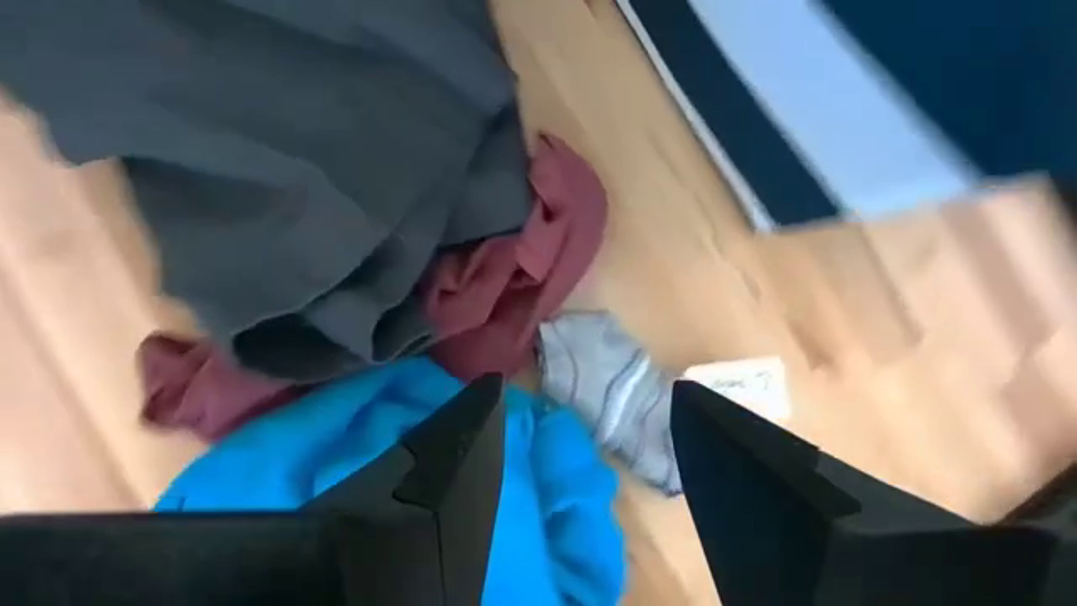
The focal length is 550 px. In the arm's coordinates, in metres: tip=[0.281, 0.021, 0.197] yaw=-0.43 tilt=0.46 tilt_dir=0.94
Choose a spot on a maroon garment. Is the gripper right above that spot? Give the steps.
Maroon garment: pixel (502, 283)
Where the gripper would land: (525, 369)
Error right in the picture ≈ -0.013 m
Error up in the picture ≈ 0.045 m
Picture right, in the arm's axes = (cos(yaw), sin(yaw)) = (cos(-0.43), sin(-0.43)) = (0.909, -0.417)
Picture up, in the arm's axes = (-sin(yaw), cos(yaw)) = (0.417, 0.909)
Move = error right * picture right + error up * picture up = -0.013 * (0.909, -0.417) + 0.045 * (0.417, 0.909) = (0.007, 0.046) m
Target = tip + move = (0.281, 0.021) + (0.007, 0.046) = (0.288, 0.067) m
Length of the move = sqrt(0.007^2 + 0.046^2) = 0.047 m
Lined up (within 0.02 m)? 0.047 >= 0.02, so no
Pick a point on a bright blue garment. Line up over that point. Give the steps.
Bright blue garment: pixel (305, 445)
Where the gripper would land: (525, 369)
Error right in the picture ≈ -0.099 m
Error up in the picture ≈ -0.031 m
Picture right, in the arm's axes = (cos(yaw), sin(yaw)) = (cos(-0.43), sin(-0.43)) = (0.909, -0.417)
Picture up, in the arm's axes = (-sin(yaw), cos(yaw)) = (0.417, 0.909)
Move = error right * picture right + error up * picture up = -0.099 * (0.909, -0.417) + (-0.031) * (0.417, 0.909) = (-0.103, 0.013) m
Target = tip + move = (0.281, 0.021) + (-0.103, 0.013) = (0.178, 0.034) m
Length of the move = sqrt((-0.103)^2 + 0.013^2) = 0.104 m
Already lined up (within 0.02 m)? 0.104 >= 0.02, so no
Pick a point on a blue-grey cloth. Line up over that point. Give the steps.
Blue-grey cloth: pixel (603, 377)
Where the gripper would land: (525, 369)
Error right in the picture ≈ 0.038 m
Error up in the picture ≈ -0.004 m
Picture right, in the arm's axes = (cos(yaw), sin(yaw)) = (cos(-0.43), sin(-0.43)) = (0.909, -0.417)
Picture up, in the arm's axes = (-sin(yaw), cos(yaw)) = (0.417, 0.909)
Move = error right * picture right + error up * picture up = 0.038 * (0.909, -0.417) + (-0.004) * (0.417, 0.909) = (0.033, -0.019) m
Target = tip + move = (0.281, 0.021) + (0.033, -0.019) = (0.314, 0.002) m
Length of the move = sqrt(0.033^2 + (-0.019)^2) = 0.038 m
Already lined up (within 0.02 m)? 0.038 >= 0.02, so no
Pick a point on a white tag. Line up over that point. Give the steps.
White tag: pixel (746, 379)
Where the gripper would land: (525, 369)
Error right in the picture ≈ 0.119 m
Error up in the picture ≈ -0.005 m
Picture right, in the arm's axes = (cos(yaw), sin(yaw)) = (cos(-0.43), sin(-0.43)) = (0.909, -0.417)
Picture up, in the arm's axes = (-sin(yaw), cos(yaw)) = (0.417, 0.909)
Move = error right * picture right + error up * picture up = 0.119 * (0.909, -0.417) + (-0.005) * (0.417, 0.909) = (0.106, -0.054) m
Target = tip + move = (0.281, 0.021) + (0.106, -0.054) = (0.387, -0.033) m
Length of the move = sqrt(0.106^2 + (-0.054)^2) = 0.119 m
Already lined up (within 0.02 m)? 0.119 >= 0.02, so no
